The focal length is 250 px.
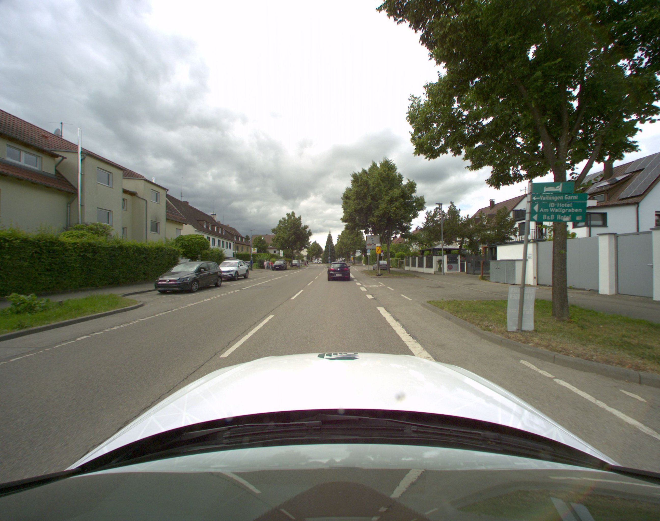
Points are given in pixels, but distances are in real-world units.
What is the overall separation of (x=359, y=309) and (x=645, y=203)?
29462 millimetres

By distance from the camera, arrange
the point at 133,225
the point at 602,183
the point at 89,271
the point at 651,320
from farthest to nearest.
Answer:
the point at 602,183
the point at 133,225
the point at 89,271
the point at 651,320

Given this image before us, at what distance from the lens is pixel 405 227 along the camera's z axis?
24463mm

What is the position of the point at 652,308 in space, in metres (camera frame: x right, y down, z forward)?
(8.21, 1.27, 6.37)

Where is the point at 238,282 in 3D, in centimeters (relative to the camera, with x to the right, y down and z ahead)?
(-698, 168, 1802)

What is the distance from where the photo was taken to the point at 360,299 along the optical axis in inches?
377

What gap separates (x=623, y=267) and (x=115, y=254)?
22.8 metres

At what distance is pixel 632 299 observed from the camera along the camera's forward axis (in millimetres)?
7772

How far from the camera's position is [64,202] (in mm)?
15746

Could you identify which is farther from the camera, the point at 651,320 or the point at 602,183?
the point at 602,183

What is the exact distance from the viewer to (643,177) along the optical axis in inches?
867

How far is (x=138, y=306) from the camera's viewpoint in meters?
8.50

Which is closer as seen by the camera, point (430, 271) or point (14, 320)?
point (14, 320)

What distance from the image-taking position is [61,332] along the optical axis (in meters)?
5.36

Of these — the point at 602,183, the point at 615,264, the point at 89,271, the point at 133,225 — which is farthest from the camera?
the point at 602,183

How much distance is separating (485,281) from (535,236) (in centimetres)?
1627

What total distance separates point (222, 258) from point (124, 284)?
1278cm

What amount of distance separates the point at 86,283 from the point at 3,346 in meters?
9.98

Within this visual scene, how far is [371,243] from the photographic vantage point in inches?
1121

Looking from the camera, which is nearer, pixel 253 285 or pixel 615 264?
pixel 615 264

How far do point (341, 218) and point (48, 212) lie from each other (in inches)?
890

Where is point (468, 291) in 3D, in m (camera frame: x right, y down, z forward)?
(6.18, 1.49, 11.43)

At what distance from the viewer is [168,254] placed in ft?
59.8
